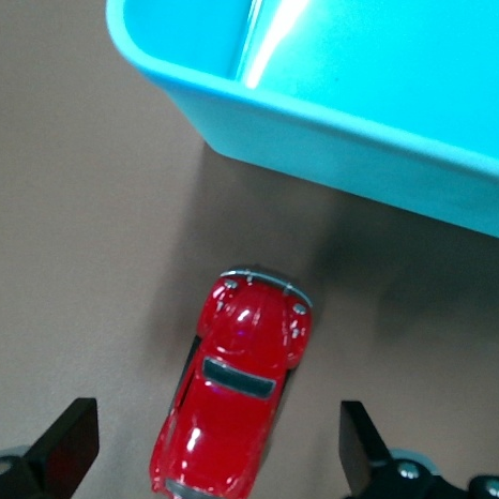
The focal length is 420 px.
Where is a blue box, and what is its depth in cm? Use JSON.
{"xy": [443, 111], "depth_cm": 19.8}
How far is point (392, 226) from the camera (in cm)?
19.8
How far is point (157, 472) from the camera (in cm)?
17.7
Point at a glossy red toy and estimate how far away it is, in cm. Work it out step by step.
Location: (255, 318)
Endpoints: (181, 377), (275, 410)
Span in pixels = √((275 − 181)² + (410 − 377)²) = 100 px
Physical span ≈ 4.3 cm
Depth = focal length × physical span ÷ span in pixels = 420 × 4.3 ÷ 100 = 18.1 cm
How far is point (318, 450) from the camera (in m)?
0.198
